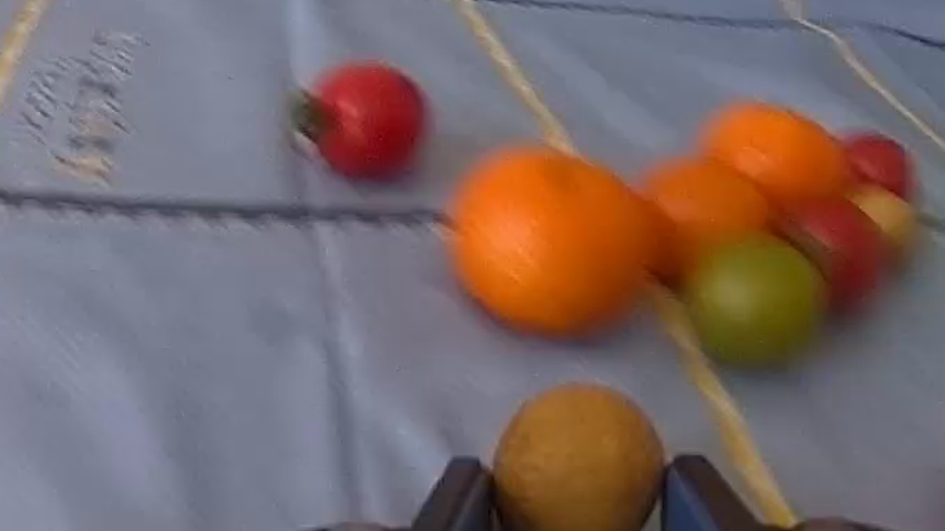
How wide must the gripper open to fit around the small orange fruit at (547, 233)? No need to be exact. I'd put it at 42 mm.
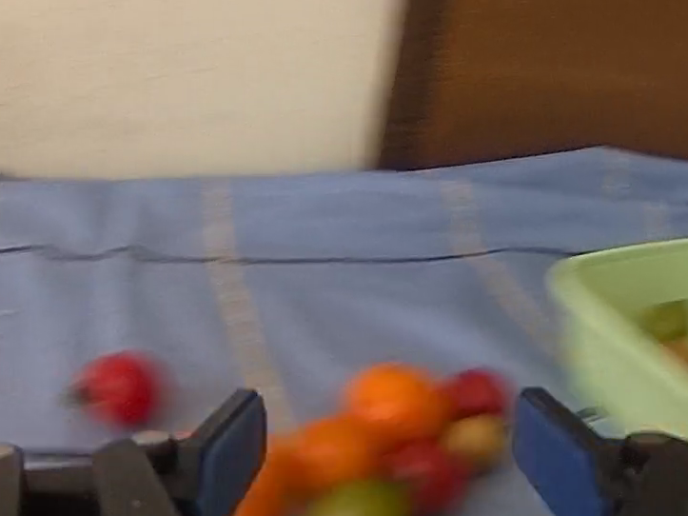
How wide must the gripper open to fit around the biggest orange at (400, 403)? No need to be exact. I'd put it at 37 mm.
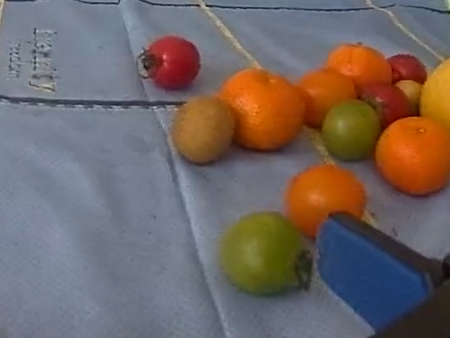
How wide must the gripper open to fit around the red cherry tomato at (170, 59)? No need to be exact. I'd put it at 30 mm.
